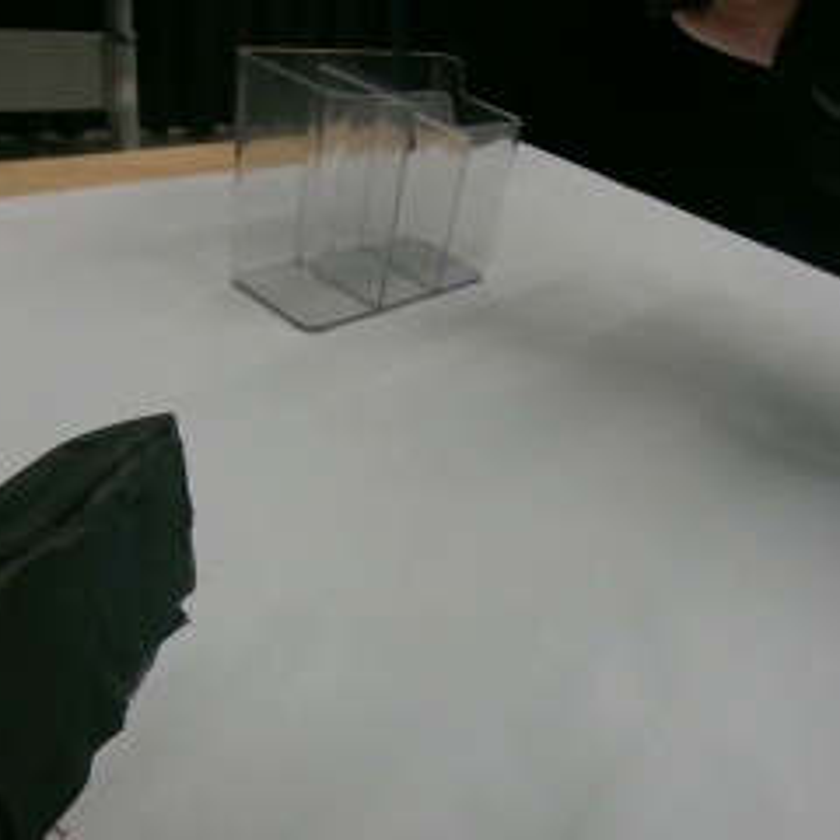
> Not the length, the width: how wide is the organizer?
~5.1 in
